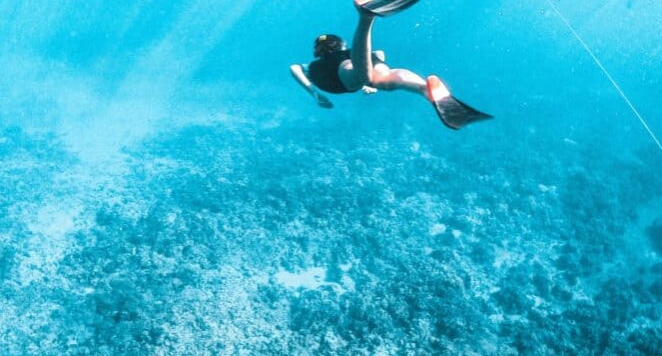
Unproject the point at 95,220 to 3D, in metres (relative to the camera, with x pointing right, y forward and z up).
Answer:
(-6.68, 11.72, -1.21)

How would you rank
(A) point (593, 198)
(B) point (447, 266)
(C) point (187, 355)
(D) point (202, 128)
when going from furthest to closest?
(D) point (202, 128) → (A) point (593, 198) → (B) point (447, 266) → (C) point (187, 355)

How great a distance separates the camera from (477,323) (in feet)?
30.4

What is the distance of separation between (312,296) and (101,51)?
3225 centimetres

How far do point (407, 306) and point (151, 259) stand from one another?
20.6 ft

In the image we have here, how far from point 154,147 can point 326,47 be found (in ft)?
42.7

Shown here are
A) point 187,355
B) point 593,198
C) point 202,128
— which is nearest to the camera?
point 187,355

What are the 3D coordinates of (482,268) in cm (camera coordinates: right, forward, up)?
(394, 1104, -237)

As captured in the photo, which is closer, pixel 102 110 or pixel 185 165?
pixel 185 165

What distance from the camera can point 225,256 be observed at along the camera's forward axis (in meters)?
10.6

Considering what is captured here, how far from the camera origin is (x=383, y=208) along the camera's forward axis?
12805 millimetres

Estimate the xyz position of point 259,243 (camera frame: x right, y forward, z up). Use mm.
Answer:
(-1923, 11103, -1749)

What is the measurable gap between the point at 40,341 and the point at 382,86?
27.6 ft

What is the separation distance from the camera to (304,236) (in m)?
11.5

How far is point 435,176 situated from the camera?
14705mm

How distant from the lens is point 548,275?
10991 mm

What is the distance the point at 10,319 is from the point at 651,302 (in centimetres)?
1453

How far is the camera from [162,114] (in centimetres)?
1960

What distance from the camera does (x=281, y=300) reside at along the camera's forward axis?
9.53 meters

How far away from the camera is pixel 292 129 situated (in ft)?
60.8

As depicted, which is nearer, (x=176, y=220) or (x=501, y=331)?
(x=501, y=331)

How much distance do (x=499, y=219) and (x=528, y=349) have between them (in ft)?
16.0
